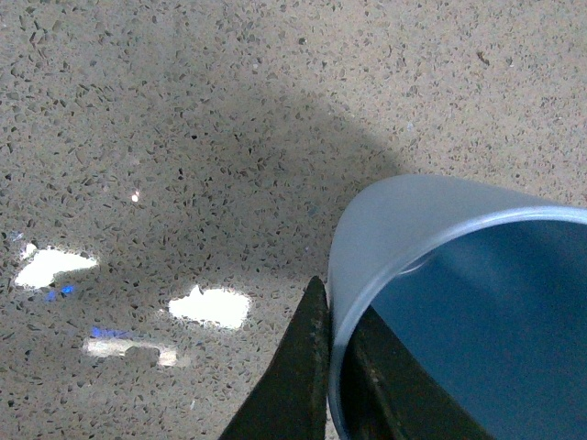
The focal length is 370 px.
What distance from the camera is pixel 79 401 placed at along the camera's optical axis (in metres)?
0.14

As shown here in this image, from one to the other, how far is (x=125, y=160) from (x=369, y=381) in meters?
0.12

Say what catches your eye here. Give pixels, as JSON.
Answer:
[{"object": "cup", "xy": [413, 230]}]

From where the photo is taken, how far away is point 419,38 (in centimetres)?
18.2

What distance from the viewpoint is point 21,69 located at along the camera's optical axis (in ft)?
0.41

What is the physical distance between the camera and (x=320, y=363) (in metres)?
0.07

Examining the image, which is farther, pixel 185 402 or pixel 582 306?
pixel 185 402

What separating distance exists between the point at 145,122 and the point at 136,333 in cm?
8.5

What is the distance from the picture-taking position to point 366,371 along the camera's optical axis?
0.07 meters

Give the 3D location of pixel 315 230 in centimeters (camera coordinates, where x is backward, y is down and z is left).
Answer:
(-17.3, 0.2, -1.0)

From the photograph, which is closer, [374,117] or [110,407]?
[110,407]

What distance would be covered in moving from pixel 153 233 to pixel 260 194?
4.7cm

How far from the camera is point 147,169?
0.14 metres

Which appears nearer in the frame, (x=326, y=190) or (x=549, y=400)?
(x=549, y=400)

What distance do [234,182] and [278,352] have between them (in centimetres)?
9.8

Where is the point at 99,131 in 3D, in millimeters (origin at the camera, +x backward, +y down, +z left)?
(-136, -35, 72)

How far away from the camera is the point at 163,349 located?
15.4cm

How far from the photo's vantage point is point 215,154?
6.00 inches
